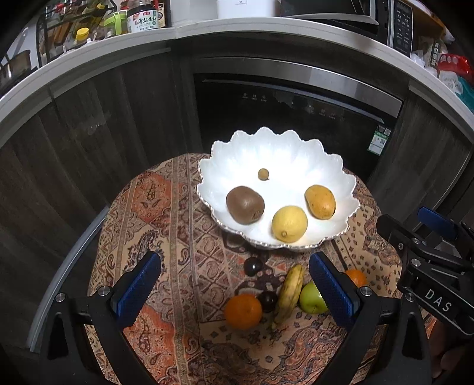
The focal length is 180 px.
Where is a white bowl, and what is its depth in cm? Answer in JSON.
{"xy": [278, 147], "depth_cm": 39.0}
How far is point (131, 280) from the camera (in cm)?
7.4
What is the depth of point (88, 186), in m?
0.332
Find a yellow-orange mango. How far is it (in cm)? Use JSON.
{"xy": [320, 201], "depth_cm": 28.7}
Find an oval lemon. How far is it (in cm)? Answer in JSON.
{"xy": [289, 224], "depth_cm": 24.2}
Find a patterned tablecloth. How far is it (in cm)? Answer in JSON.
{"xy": [178, 237], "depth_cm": 29.4}
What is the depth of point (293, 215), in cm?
24.7
